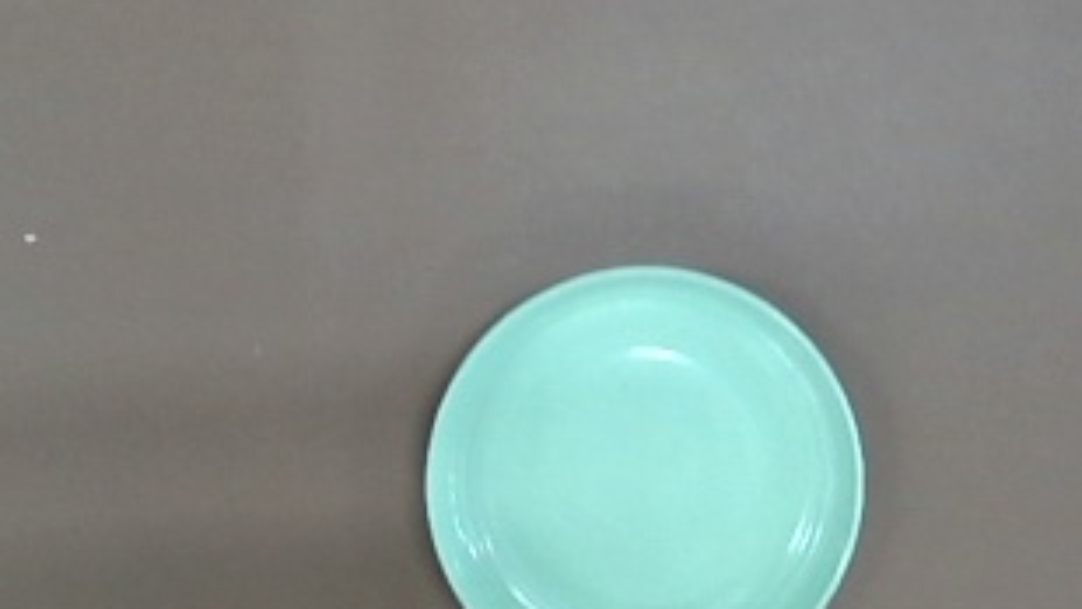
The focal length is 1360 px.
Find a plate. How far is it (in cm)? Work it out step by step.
Location: (642, 446)
Edges: (428, 484), (863, 484)
Size in the image = 863 - 428 = 435 px
Physical size ≈ 19.8 cm
Depth = focal length × physical size / size in the image = 1360 × 19.8 / 435 = 61.9 cm
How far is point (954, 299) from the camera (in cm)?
62.9
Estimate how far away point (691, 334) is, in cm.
62.9
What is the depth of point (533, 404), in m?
0.632
